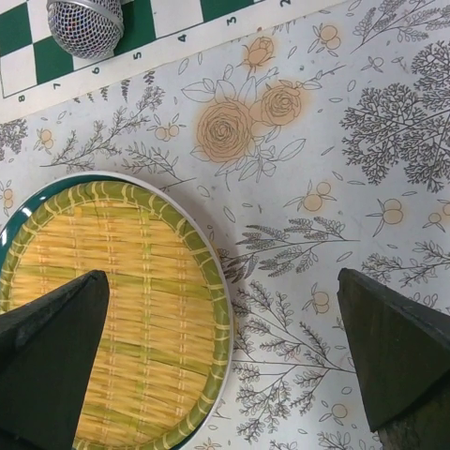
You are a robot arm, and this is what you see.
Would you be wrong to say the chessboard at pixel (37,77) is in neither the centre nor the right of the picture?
no
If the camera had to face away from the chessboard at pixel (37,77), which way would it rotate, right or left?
right
